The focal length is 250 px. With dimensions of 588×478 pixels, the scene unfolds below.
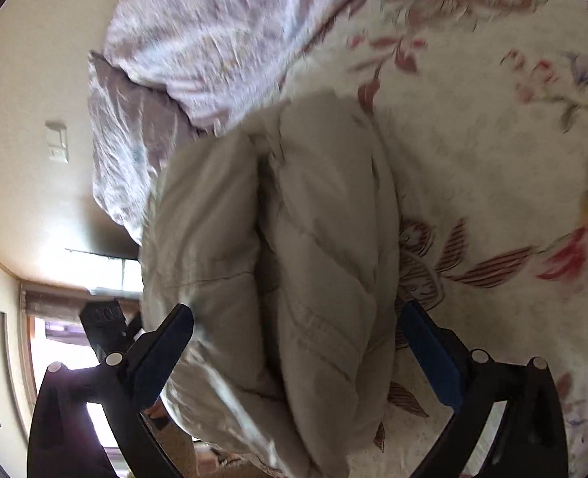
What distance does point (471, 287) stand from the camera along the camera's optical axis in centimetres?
9.6

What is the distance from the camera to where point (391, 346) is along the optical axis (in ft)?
0.378

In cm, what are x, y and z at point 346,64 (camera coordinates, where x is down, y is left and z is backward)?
(-15.8, -4.7, -18.3)

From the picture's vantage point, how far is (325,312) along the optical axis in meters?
0.091

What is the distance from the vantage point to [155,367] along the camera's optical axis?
7.3 cm

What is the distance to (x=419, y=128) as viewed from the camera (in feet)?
0.416

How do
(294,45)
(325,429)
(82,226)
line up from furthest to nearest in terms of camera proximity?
(82,226), (294,45), (325,429)

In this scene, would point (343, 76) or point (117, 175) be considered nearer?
point (343, 76)

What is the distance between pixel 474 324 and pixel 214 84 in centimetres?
40.5

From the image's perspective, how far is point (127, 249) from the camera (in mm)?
1137

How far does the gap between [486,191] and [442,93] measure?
0.225ft

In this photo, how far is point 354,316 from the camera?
0.092 metres

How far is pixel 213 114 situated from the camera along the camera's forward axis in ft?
1.200

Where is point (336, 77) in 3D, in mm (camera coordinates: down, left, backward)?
(-148, -39, -191)

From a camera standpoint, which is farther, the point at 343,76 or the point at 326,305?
the point at 343,76

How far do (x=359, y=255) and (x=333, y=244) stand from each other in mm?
11

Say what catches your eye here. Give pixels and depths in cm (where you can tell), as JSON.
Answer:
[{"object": "sheet", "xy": [501, 172], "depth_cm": 8.7}, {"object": "light switch", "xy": [57, 144]}]

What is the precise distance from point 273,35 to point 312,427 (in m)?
0.367
